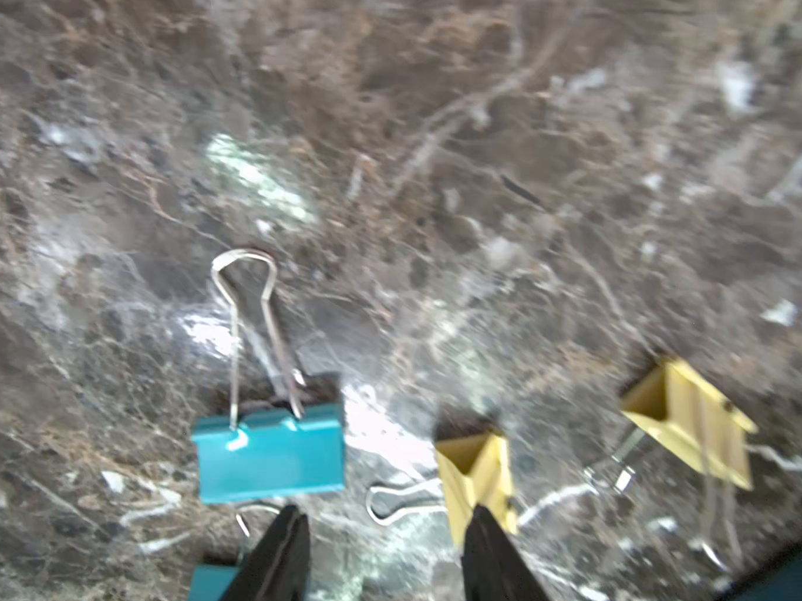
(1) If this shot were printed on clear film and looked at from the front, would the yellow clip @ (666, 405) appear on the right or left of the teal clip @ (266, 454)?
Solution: right
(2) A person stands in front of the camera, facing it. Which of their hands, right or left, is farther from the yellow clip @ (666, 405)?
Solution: right
